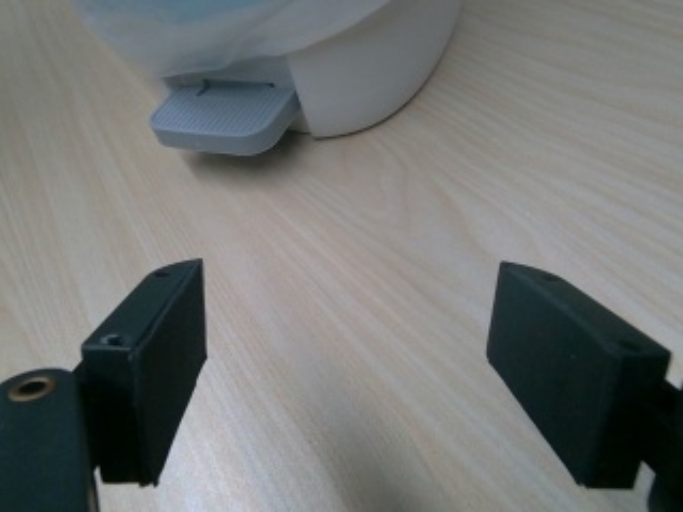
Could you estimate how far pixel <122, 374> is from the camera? about 0.065 m
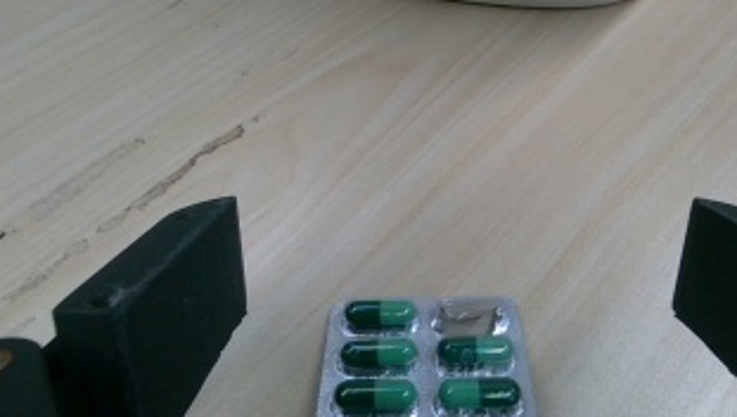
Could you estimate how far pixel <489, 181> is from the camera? about 0.180 m
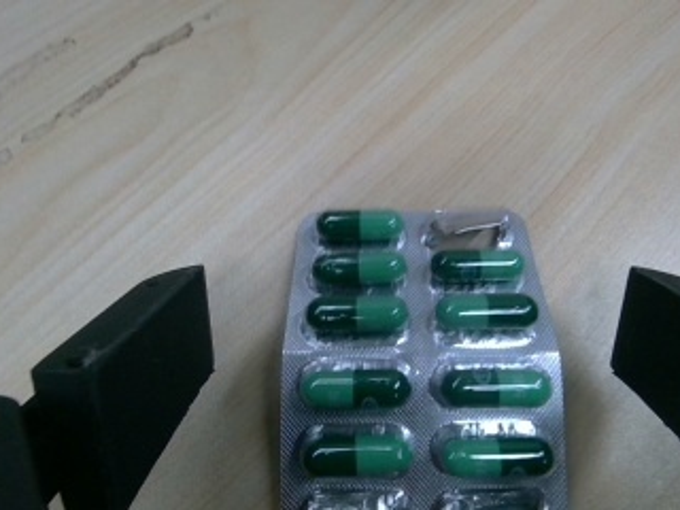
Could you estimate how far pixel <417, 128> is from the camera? about 0.132 m
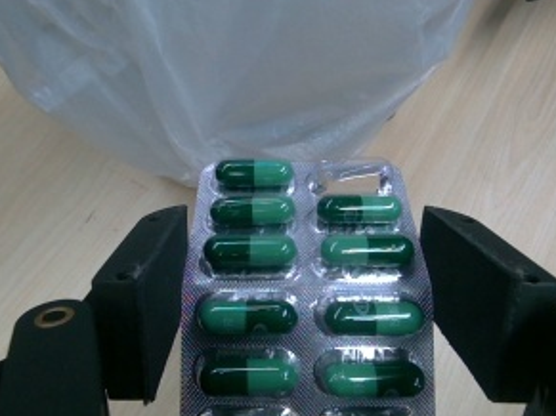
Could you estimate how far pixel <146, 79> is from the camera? about 0.156 m
